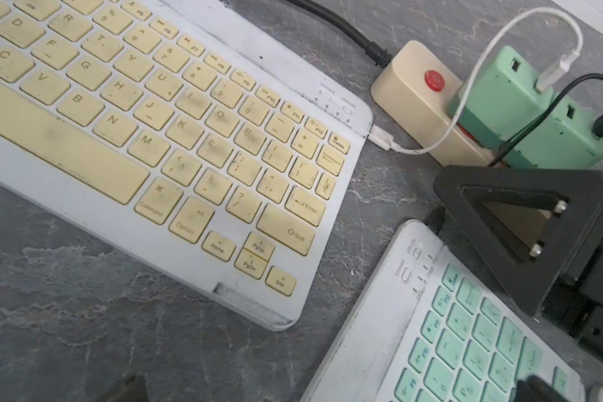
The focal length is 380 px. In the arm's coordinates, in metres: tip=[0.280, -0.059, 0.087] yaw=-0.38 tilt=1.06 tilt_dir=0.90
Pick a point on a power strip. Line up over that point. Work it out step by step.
Power strip: pixel (404, 76)
Spot straight below the gripper: (245, 395)
Offset right in the image ≈ 0.079 m
Offset up in the image ≈ 0.172 m
Image right, in the arm's axes = (cos(yaw), sin(yaw)) = (cos(-0.38), sin(-0.38)) = (0.929, -0.371)
Image up, in the arm's axes = (-sin(yaw), cos(yaw)) = (0.371, 0.929)
Move = offset right · image right + offset up · image up = 0.079 · (0.929, -0.371) + 0.172 · (0.371, 0.929) = (0.137, 0.130) m
Target = tip + move = (0.280, -0.059) + (0.137, 0.130) = (0.417, 0.071) m
Distance to move = √(0.137² + 0.130²) = 0.189 m
Already lined up (within 0.02 m)? 0.189 ≥ 0.02, so no
